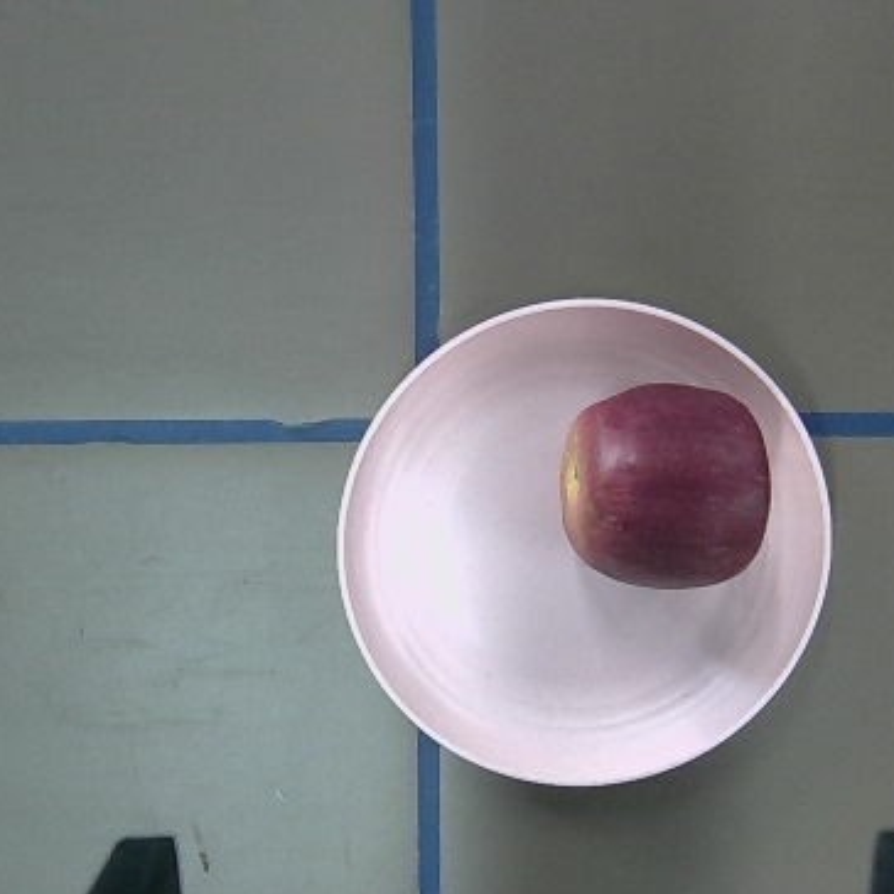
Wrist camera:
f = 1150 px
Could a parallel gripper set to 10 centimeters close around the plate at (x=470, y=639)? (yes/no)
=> No
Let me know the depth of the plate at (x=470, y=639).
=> 0.485 meters
